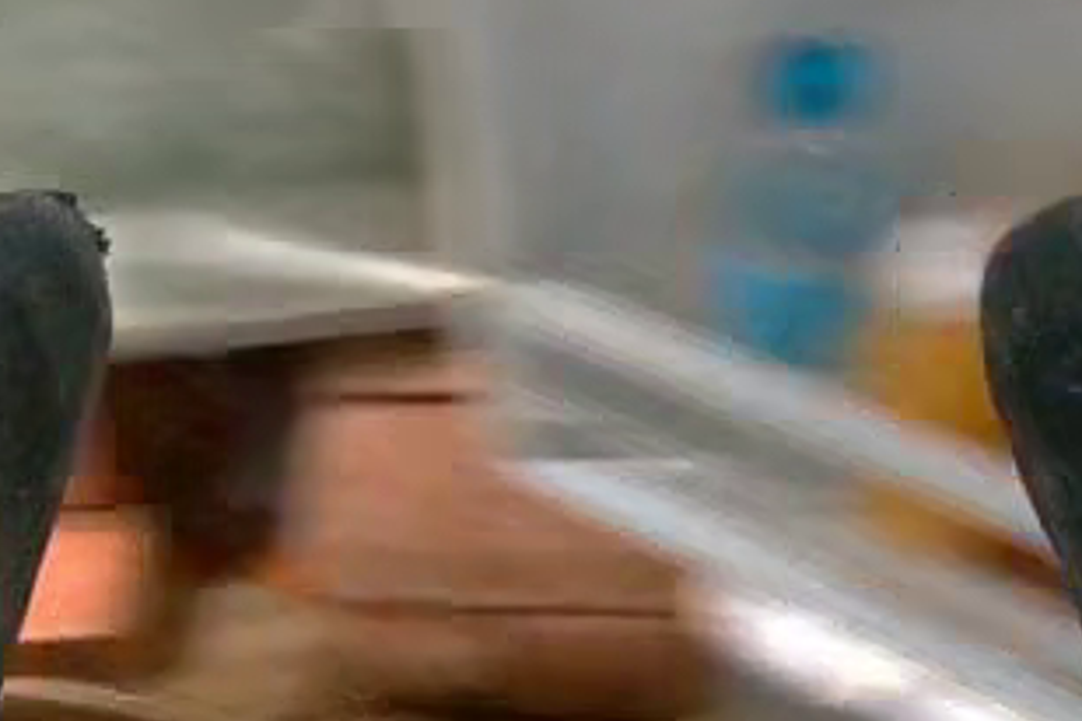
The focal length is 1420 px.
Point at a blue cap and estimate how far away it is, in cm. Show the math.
Pixel: (814, 82)
Endpoints: (761, 80), (877, 80)
Size in the image = 877 - 761 = 116 px
Real size ≈ 3.8 cm
Depth = focal length * real size / size in the image = 1420 * 3.8 / 116 = 46.5 cm
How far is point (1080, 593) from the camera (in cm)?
9.0
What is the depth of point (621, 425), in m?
0.59
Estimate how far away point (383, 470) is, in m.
0.81
